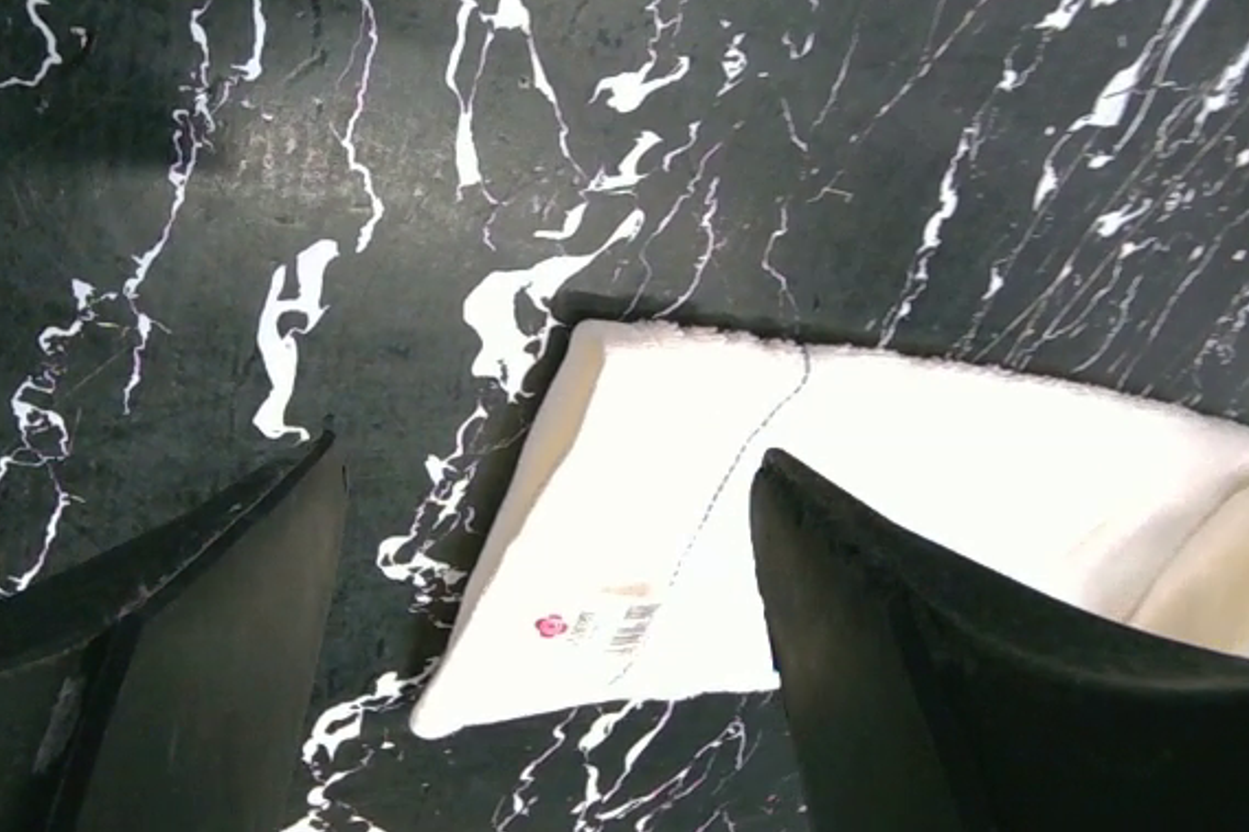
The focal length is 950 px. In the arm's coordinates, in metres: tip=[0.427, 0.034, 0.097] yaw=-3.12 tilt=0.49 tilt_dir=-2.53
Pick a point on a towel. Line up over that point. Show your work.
Towel: at (1142, 508)
Spot straight below the gripper: (405, 233)
Offset right in the image ≈ 0.309 m
Offset up in the image ≈ -0.202 m
Image right, in the arm's axes = (cos(yaw), sin(yaw)) = (cos(-3.12), sin(-3.12)) = (-1.000, -0.022)
Image up, in the arm's axes = (-sin(yaw), cos(yaw)) = (0.022, -1.000)
Move = offset right · image right + offset up · image up = 0.309 · (-1.000, -0.022) + (-0.202) · (0.022, -1.000) = (-0.313, 0.195) m
Target = tip + move = (0.427, 0.034) + (-0.313, 0.195) = (0.114, 0.229) m
Distance to move = √((-0.313)² + 0.195²) = 0.369 m
Lined up already (within 0.02 m)? 0.369 ≥ 0.02, so no
